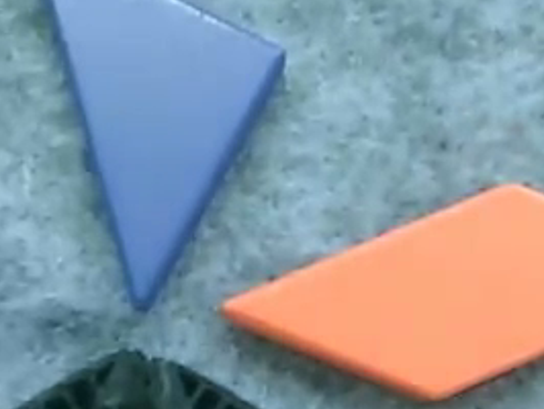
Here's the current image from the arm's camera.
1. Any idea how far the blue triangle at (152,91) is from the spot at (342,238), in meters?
0.040 m
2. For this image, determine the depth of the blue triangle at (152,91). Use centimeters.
14.9 cm
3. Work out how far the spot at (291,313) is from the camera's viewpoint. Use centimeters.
14.3 cm
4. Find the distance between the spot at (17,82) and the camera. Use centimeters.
15.6 cm
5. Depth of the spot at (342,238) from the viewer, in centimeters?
15.4 cm
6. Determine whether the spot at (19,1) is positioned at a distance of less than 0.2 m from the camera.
Yes
